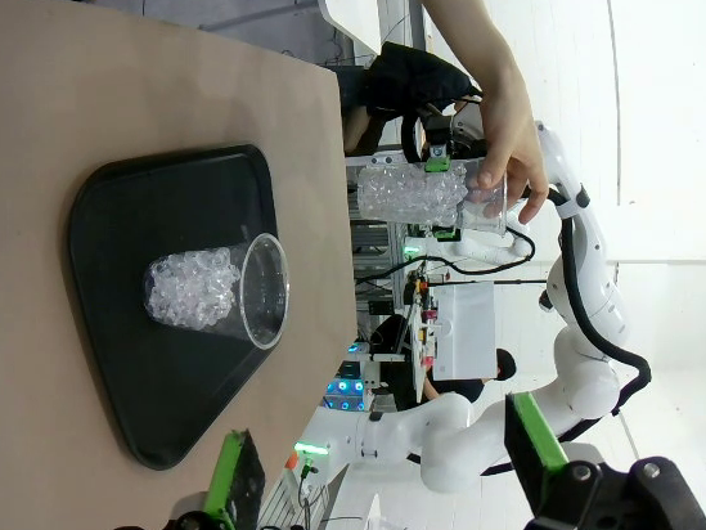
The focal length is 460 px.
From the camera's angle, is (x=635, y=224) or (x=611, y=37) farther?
(x=635, y=224)

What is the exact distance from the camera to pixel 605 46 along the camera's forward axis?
3187mm

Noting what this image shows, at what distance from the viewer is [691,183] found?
320.7cm

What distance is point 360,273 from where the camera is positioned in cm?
273.1

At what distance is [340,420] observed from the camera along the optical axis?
965 millimetres

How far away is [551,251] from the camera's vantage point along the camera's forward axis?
3.78 m

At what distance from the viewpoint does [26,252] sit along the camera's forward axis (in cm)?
25.5

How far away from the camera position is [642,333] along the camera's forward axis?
3.69m

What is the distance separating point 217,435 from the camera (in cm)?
48.7

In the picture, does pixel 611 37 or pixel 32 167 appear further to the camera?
pixel 611 37

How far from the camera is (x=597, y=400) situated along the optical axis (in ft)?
2.35

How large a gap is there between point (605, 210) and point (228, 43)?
12.588 ft

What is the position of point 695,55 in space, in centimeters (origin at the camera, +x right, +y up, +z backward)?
(286.3, 185.4, -290.1)

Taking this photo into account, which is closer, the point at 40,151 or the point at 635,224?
the point at 40,151

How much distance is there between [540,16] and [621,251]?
7.050 ft

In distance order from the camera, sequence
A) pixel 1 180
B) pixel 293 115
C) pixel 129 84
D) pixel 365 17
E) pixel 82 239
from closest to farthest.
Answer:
1. pixel 1 180
2. pixel 82 239
3. pixel 129 84
4. pixel 293 115
5. pixel 365 17

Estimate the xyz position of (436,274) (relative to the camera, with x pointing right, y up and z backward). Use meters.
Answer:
(0.590, -0.065, -3.235)

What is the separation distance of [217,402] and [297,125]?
1.436ft

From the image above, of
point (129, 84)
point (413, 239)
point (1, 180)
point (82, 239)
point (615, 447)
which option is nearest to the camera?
point (1, 180)

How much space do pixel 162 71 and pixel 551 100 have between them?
3796 mm

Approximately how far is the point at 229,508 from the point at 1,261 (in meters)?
0.24

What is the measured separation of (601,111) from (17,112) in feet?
13.25

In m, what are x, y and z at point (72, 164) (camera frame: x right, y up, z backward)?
(-0.205, 0.076, -0.292)
